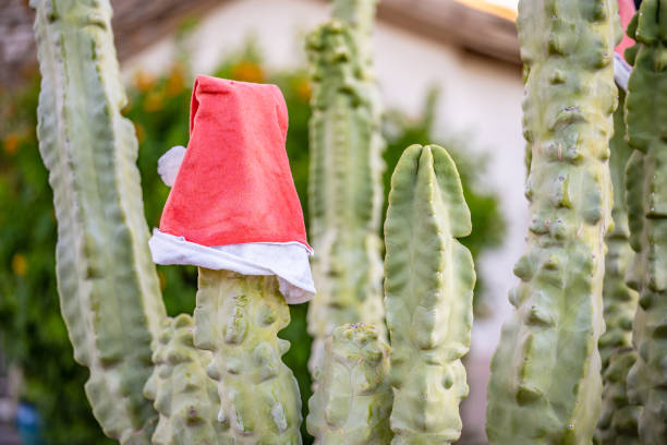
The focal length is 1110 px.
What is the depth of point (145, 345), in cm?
185.5
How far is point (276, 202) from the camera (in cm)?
167.0
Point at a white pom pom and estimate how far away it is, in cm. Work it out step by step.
Pixel: (170, 164)
Edges: (165, 183), (179, 145)
Apparent span = √((179 - 165)² + (183 - 145)²) = 40 px
Actual span ≈ 6.6 cm
Depth = focal length · actual span / apparent span = 1110 · 6.6 / 40 = 183.2 cm
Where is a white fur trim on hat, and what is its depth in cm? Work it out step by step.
Pixel: (244, 260)
Edges: (148, 242), (312, 277)
Apparent span = √((312 - 148)² + (277 - 242)²) = 168 px
Actual span ≈ 24.6 cm
Depth = focal length · actual span / apparent span = 1110 · 24.6 / 168 = 162.5 cm
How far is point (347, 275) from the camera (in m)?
2.227
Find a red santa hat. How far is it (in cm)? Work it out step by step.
Pixel: (234, 189)
Edges: (215, 77), (247, 274)
Apparent span = √((247 - 215)² + (274 - 77)²) = 200 px
Actual span ≈ 29.8 cm
Depth = focal length · actual span / apparent span = 1110 · 29.8 / 200 = 165.4 cm
